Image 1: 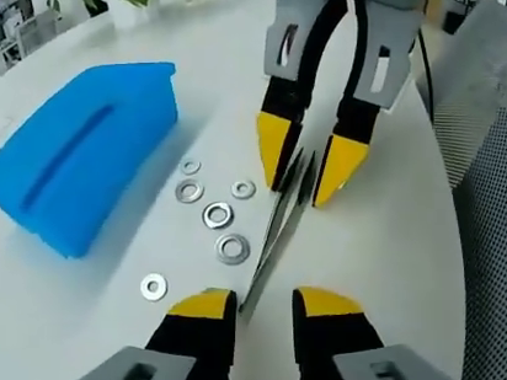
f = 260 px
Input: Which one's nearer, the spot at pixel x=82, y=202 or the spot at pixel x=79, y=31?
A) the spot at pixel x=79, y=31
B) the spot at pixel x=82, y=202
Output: B)
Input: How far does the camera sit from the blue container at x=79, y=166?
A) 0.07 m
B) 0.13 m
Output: B)
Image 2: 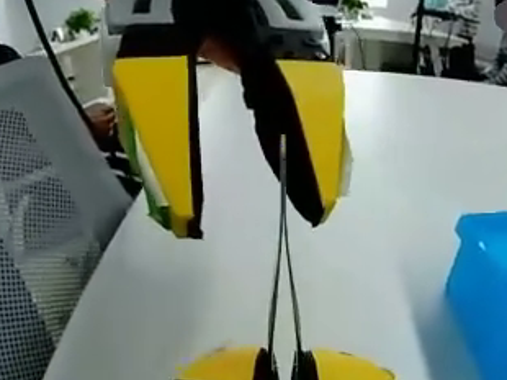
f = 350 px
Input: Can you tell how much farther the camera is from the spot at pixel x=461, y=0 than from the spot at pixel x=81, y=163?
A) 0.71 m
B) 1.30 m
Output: B)
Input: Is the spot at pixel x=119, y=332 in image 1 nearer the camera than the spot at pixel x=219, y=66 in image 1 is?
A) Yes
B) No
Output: A)
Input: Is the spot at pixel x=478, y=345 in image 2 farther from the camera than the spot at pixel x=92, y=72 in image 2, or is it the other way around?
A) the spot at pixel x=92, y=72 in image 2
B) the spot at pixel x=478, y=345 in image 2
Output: A)
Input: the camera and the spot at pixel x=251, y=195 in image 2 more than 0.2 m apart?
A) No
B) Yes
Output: B)
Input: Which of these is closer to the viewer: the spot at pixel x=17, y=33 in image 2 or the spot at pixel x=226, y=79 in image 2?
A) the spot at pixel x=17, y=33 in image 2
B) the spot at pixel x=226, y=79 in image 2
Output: B)
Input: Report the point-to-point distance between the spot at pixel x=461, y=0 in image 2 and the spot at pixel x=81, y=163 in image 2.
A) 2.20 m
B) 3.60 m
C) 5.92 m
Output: A)
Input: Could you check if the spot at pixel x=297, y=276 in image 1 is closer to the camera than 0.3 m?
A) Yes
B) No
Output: A)
